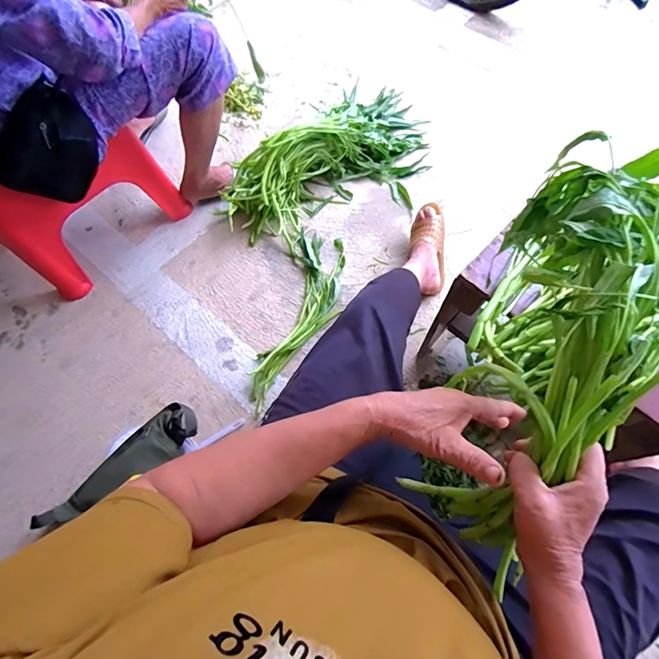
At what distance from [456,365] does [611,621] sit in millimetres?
567

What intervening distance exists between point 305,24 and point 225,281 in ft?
3.444

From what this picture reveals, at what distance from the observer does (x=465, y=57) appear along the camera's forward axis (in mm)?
1342

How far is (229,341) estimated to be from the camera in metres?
0.966

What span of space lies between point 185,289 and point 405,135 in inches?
30.53

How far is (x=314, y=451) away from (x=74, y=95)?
0.798 m

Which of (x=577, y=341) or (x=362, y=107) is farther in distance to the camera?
(x=362, y=107)

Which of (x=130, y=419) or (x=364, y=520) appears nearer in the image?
(x=364, y=520)

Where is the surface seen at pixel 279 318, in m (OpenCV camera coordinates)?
(-0.123, -0.028, 0.988)

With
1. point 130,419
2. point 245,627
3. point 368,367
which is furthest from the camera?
point 130,419

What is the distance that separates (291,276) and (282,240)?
0.345 feet

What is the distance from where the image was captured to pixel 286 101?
1.270 metres

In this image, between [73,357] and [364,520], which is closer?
[364,520]

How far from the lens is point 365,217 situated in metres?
1.085

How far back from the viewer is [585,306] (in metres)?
0.307

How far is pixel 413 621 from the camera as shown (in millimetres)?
272

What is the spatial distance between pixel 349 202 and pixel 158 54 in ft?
1.787

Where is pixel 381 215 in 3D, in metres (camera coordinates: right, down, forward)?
(0.143, -0.313, 1.089)

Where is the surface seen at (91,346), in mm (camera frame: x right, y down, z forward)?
(-571, 38, 976)

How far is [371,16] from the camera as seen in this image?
4.680 feet

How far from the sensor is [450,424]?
349 mm

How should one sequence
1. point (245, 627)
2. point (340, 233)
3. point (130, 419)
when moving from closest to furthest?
point (245, 627) → point (130, 419) → point (340, 233)

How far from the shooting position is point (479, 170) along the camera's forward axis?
113.9 centimetres
